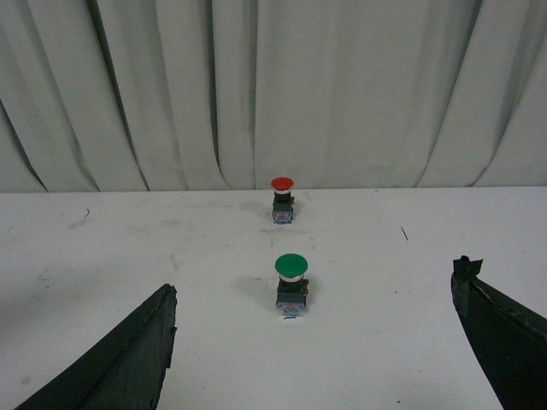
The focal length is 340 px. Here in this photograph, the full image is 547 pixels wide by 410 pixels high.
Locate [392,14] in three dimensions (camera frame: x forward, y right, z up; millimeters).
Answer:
(513, 181, 296)

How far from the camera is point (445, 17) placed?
518 millimetres

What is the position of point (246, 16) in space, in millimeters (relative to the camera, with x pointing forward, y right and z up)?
(514, -42, 293)

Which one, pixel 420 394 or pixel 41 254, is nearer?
pixel 420 394

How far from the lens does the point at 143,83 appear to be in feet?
1.905

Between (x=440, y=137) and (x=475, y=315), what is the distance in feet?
2.025

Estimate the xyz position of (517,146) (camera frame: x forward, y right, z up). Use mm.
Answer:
(628, 453, 117)

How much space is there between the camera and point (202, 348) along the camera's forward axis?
0.385 m

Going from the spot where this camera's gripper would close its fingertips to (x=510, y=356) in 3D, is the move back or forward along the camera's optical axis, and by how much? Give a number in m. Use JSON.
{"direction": "back", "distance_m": 0.021}

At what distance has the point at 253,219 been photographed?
0.621m

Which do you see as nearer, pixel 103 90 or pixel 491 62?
pixel 491 62

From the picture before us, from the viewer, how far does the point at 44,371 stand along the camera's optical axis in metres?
0.364

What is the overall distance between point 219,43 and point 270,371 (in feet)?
1.556

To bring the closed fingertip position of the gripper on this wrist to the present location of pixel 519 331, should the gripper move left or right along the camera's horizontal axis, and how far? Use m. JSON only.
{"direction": "right", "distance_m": 0.047}

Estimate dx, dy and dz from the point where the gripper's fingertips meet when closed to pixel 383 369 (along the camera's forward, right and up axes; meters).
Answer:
(0.257, 0.108, -0.147)

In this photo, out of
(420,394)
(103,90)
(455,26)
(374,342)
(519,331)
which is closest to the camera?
(519,331)

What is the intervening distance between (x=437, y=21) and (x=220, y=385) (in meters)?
0.588

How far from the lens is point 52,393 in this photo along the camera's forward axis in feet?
0.202

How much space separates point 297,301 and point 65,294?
0.322 m

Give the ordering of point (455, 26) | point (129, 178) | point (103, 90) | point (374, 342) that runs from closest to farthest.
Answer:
1. point (374, 342)
2. point (455, 26)
3. point (103, 90)
4. point (129, 178)

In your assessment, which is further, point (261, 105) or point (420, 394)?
point (261, 105)

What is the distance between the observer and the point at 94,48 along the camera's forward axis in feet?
1.810

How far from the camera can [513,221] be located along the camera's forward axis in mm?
592

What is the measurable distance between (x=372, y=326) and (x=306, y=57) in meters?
0.417

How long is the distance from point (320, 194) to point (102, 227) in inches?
16.40

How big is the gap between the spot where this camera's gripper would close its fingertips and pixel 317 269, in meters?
0.405

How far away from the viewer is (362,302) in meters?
0.438
